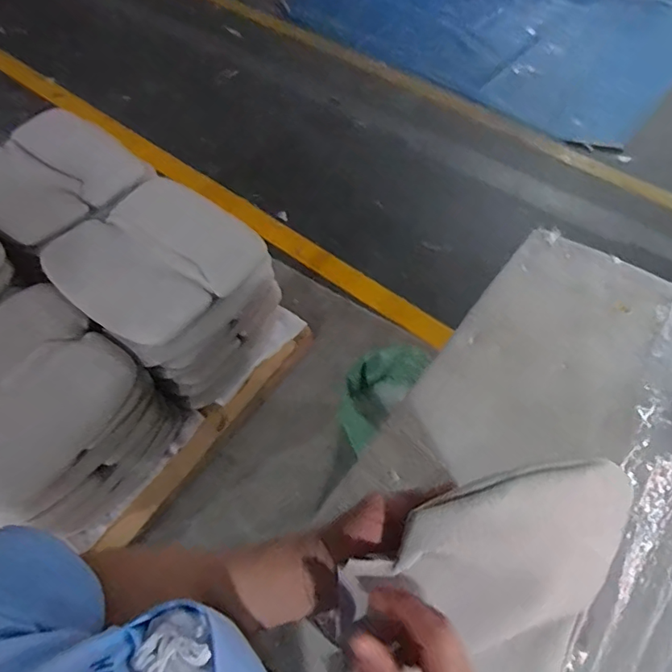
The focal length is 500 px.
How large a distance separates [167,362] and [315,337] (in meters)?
0.576

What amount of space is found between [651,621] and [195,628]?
0.652m

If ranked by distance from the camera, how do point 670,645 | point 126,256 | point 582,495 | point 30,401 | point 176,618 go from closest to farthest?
point 176,618 < point 582,495 < point 670,645 < point 30,401 < point 126,256

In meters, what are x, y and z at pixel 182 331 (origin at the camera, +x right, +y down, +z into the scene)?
(-0.361, -0.010, 1.172)

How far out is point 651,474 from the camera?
735mm

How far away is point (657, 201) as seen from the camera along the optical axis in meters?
2.370

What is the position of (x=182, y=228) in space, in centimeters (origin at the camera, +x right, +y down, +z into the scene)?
(-40.5, -28.4, 131.3)

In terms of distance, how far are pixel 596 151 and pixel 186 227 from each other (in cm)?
213.5

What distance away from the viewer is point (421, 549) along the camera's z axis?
0.356 meters

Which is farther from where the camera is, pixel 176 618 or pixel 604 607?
pixel 604 607

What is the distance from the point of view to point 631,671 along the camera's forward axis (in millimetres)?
620

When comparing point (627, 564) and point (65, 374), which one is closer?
point (627, 564)

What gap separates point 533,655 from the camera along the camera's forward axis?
542mm

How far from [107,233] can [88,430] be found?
0.520m

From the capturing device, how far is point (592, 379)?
83.8 cm

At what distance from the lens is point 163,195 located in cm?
132.7

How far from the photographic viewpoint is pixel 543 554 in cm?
38.0

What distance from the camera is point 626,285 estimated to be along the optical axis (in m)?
0.962

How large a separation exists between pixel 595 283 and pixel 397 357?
0.407 metres

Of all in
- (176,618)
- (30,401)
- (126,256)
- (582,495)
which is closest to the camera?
(176,618)

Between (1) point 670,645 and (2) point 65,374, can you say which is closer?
(1) point 670,645

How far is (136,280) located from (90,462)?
1.455 feet

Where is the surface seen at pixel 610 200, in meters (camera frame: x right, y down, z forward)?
(1.376, -0.681, 2.500)
